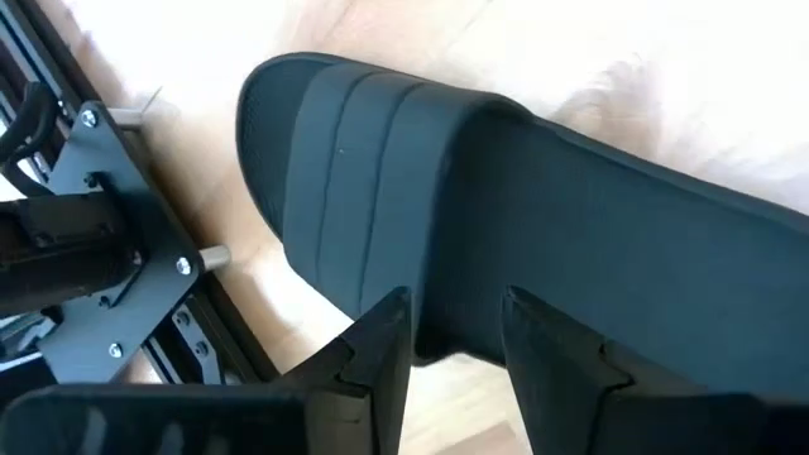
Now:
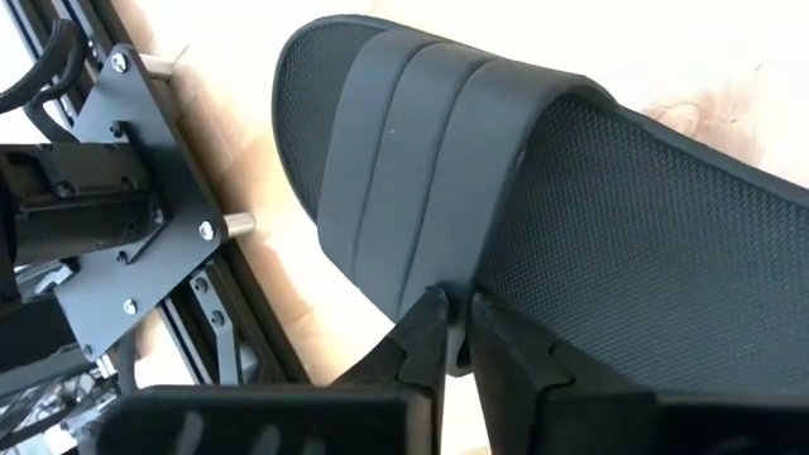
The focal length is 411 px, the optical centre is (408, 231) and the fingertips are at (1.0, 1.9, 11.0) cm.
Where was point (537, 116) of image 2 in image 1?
[458, 129]
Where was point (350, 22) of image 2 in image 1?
[300, 59]
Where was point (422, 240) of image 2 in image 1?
[369, 245]
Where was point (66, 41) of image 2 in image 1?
[37, 103]
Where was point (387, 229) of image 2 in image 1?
[340, 240]
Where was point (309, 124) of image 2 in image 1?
[269, 153]
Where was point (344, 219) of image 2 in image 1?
[303, 236]
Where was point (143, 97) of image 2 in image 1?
[114, 148]
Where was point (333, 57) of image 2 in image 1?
[286, 92]
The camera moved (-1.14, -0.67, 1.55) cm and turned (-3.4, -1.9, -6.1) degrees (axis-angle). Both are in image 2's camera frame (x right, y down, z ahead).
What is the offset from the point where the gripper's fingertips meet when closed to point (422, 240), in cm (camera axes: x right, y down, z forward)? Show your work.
Match in image 1: (369, 245)
Lens distortion: small
Corrected for the turn = (369, 245) rotated by (3.4, 1.9, 6.1) degrees = (383, 217)
Parallax in x = 383 − 422 = -39 px
Pixels from centre = 383 − 408 = -25 px
Depth = (focal length × move right − pixels from centre × move ahead) ÷ parallax = (411 × (-1.14) − (-25) × 1.55) ÷ (-39) = (-468.54 − (-38.75)) ÷ (-39) = -429.79 ÷ (-39) = 11.0 cm
Right of the camera = (x − centre x) × depth ÷ focal length = (422 − 408) × 11.0 ÷ 411 = 0.4 cm
Down from the camera = (y − centre y) × depth ÷ focal length = (240 − 231) × 11.0 ÷ 411 = 0.2 cm
Offset = (right, down, depth) − fingertips = (0.4, 0.2, 11.0) − (1.0, 1.9, 11.0) = (-0.6, -1.7, 0.0) cm
Between the fingers? maybe
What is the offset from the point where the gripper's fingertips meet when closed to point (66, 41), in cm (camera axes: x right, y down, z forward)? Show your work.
Match in image 1: (37, 103)
Lens distortion: small
Corrected for the turn = (37, 103) rotated by (3.4, 1.9, 6.1) degrees = (70, 42)
Parallax in x = 70 − 66 = 4 px, too small to triangulate
Estimated depth ≈ 21.1 cm
Right of the camera ≈ -17.8 cm
Down from the camera ≈ -9.9 cm
Offset = (right, down, depth) − fingertips = (-17.8, -9.9, 21.1) − (1.0, 1.9, 11.0) = (-18.8, -11.8, 10.1) cm
Between the fingers? no
